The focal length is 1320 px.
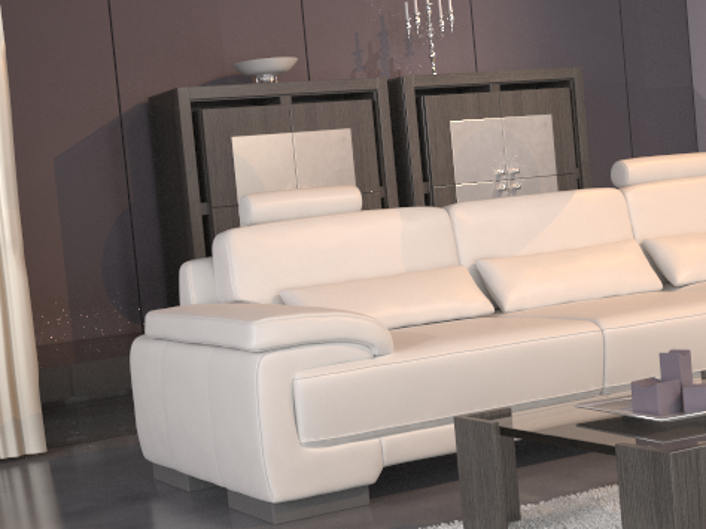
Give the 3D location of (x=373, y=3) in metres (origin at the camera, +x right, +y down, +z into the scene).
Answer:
(0.10, -1.31, 6.71)

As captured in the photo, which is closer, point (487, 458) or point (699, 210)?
point (487, 458)

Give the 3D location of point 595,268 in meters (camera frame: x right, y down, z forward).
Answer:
(0.80, 0.02, 4.46)

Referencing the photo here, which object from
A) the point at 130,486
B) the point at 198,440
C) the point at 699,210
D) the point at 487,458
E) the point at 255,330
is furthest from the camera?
the point at 699,210

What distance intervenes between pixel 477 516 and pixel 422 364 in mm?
576

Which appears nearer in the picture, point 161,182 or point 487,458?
point 487,458

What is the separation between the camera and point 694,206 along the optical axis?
487cm

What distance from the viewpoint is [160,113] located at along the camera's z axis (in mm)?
5952

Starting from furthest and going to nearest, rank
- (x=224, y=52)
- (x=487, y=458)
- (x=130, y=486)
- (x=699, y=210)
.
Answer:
(x=224, y=52) > (x=699, y=210) > (x=130, y=486) > (x=487, y=458)

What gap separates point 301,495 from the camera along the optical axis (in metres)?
3.34

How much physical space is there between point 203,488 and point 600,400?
1.35 m

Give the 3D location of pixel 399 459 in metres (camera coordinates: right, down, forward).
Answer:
(0.12, 0.51, 3.48)

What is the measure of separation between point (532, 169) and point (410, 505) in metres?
3.51

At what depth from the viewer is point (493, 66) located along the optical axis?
707 centimetres

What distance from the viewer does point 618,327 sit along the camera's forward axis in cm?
381

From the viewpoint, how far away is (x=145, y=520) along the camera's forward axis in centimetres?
350

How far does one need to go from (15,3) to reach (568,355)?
3.27 m

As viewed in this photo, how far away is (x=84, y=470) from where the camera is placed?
4.32 metres

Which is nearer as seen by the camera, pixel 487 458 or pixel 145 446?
pixel 487 458

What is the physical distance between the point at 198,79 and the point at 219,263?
2393 mm

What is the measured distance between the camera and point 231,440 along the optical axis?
135 inches

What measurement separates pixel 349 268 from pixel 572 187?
2.91 meters

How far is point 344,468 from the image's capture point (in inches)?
134
